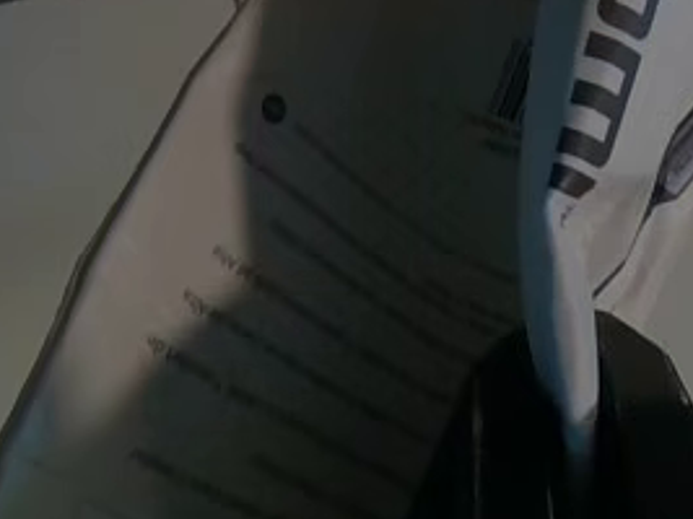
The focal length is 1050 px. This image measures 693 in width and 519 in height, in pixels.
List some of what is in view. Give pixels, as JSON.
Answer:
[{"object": "white plastic HDMI cable packet", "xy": [416, 159]}]

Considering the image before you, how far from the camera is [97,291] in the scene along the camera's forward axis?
0.358 ft

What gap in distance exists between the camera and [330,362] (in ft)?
0.368

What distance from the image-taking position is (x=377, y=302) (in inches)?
4.43

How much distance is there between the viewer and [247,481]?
0.364ft

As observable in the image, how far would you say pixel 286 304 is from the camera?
0.368 feet

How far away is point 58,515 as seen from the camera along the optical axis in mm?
107

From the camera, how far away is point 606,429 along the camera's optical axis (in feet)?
0.249

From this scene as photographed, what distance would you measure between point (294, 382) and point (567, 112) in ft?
0.148

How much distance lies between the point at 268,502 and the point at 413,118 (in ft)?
0.144

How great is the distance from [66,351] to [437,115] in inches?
1.82

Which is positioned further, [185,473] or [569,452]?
[185,473]

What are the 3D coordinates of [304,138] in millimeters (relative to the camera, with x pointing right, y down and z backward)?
(-4, -13, -115)

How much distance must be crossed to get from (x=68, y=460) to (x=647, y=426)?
2.31 inches

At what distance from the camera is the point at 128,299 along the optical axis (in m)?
0.110

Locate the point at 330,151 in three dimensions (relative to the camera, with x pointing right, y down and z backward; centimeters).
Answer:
(-0.1, -1.2, -11.5)

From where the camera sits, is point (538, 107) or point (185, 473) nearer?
point (538, 107)
